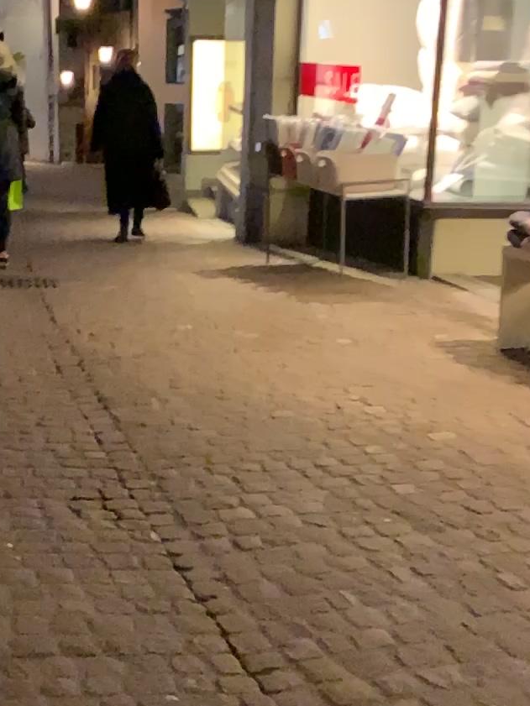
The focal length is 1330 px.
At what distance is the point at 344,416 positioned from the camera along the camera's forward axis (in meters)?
4.97

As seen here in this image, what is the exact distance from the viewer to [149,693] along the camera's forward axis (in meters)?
2.84

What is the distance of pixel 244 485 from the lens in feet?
13.9

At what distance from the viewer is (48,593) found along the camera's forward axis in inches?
132

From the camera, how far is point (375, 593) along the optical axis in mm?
3448
